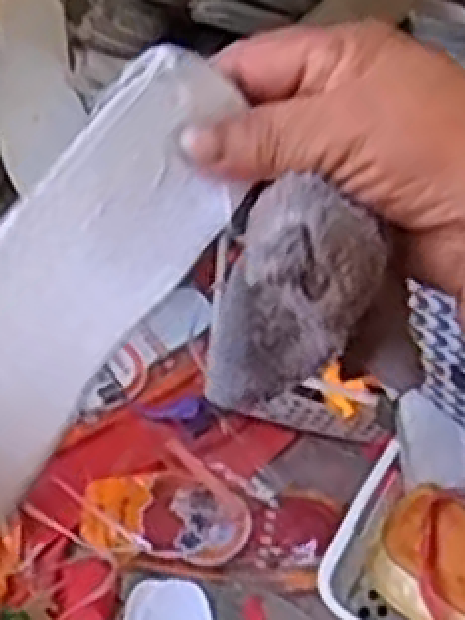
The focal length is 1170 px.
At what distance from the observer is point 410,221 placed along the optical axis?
0.357 metres

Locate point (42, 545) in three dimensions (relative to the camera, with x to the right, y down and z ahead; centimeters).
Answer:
(-14.5, 18.0, 88.3)

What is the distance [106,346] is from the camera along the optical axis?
0.375 m

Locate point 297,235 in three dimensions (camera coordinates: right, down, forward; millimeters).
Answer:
(18, -21, 335)

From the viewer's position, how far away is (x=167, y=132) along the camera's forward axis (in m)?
0.368

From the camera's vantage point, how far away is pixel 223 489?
2.970 feet

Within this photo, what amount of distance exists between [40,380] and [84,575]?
1.784 ft

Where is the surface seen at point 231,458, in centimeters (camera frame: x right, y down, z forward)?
(-0.1, 11.8, 92.3)

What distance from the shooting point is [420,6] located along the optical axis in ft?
3.829

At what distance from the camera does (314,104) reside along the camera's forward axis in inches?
13.99

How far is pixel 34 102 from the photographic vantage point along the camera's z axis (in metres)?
0.945

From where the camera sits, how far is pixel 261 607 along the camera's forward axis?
871mm

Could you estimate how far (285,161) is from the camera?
359 mm

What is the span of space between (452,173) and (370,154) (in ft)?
0.080
